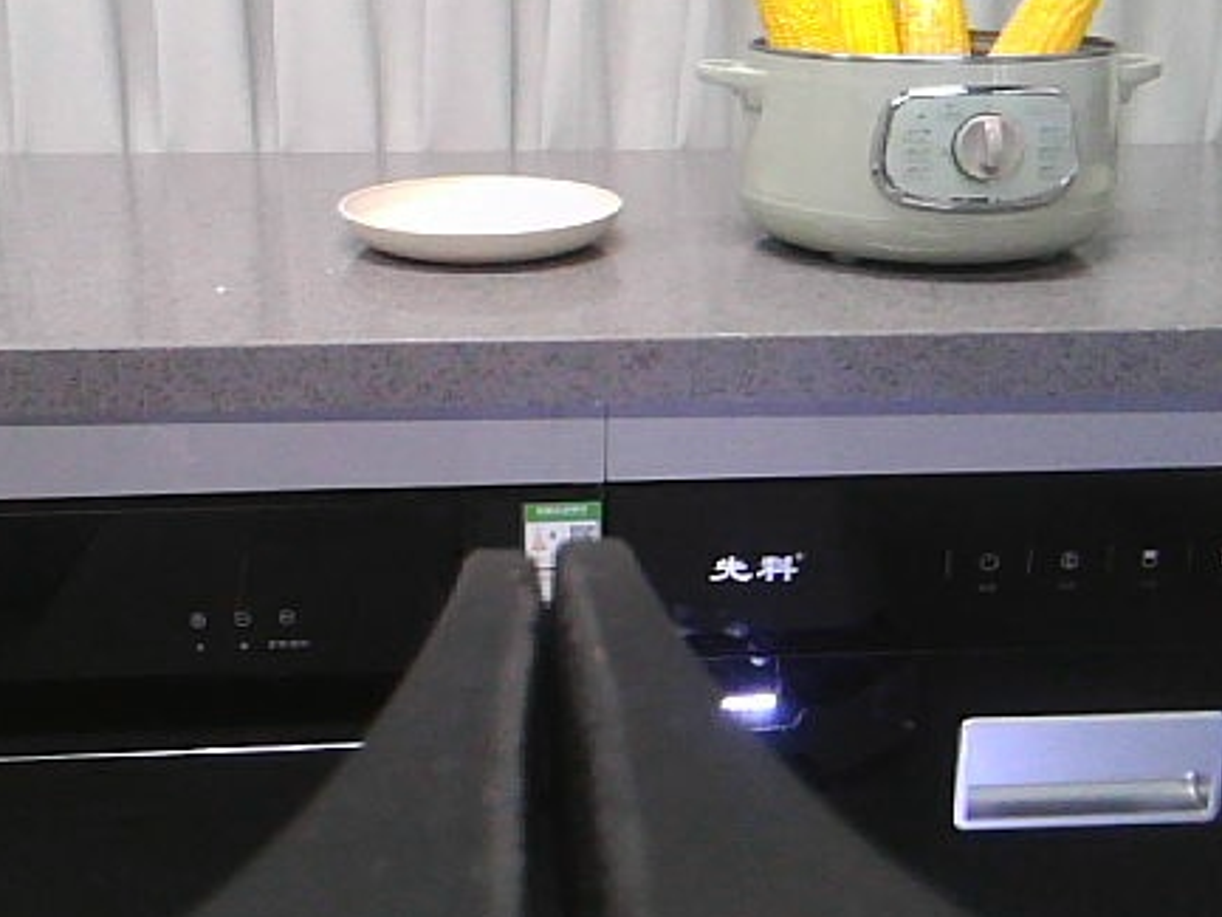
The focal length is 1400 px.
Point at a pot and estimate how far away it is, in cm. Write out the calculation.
Position in the image: (977, 156)
Edges: (742, 155), (1115, 145)
Apparent span = √((1115 − 742)² + (155 − 145)²) = 373 px
Physical span ≈ 22.5 cm
Distance = focal length × physical span / apparent span = 1400 × 22.5 / 373 = 84.5 cm
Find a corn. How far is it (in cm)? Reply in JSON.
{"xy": [1059, 7], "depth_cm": 91.6}
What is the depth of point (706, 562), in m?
0.791
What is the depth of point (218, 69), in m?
1.316
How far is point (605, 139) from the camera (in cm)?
135.5
